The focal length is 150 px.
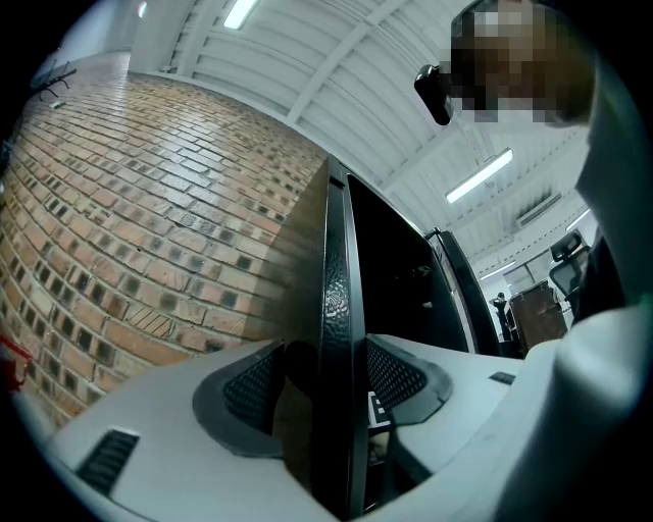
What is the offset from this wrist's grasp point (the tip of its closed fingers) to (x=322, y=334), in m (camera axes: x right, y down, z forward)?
(-0.011, -0.004, -0.018)

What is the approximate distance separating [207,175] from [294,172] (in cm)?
48.2

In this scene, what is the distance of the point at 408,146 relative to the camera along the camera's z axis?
5.214 ft

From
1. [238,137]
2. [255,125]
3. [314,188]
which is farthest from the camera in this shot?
[255,125]

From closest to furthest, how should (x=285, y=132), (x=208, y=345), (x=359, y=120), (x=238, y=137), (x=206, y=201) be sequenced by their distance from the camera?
(x=208, y=345) → (x=206, y=201) → (x=238, y=137) → (x=285, y=132) → (x=359, y=120)

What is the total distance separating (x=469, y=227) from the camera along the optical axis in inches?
96.10

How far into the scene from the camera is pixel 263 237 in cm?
50.6

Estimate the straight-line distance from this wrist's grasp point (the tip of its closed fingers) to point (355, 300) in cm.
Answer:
2.6

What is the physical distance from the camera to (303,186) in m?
0.81

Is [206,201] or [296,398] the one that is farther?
[206,201]

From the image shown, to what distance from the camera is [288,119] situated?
4.227 feet

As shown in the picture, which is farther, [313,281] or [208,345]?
[208,345]

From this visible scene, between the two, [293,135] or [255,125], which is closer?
[255,125]

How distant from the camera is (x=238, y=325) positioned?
1.113ft

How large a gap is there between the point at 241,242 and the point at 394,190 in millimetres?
2146

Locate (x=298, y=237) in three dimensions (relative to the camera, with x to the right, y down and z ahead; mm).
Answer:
(-32, -23, 166)

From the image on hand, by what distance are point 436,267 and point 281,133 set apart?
138.1cm

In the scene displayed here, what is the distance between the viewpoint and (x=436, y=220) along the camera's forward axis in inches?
96.99

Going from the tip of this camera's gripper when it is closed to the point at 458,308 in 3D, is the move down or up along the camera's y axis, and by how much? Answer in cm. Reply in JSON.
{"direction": "down", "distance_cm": 6.3}

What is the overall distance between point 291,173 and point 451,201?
7.080 ft

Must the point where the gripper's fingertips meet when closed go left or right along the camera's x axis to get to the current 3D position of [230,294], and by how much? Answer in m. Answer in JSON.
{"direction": "left", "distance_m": 0.266}

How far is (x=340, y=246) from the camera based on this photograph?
0.12m

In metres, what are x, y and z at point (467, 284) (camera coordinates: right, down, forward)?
(0.324, 0.062, 0.281)

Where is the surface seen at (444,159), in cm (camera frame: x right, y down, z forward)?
(159.8, -135.6, 159.4)

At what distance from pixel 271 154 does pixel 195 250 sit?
2.422 feet

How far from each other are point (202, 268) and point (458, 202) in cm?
328.0

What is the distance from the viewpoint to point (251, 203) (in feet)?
1.77
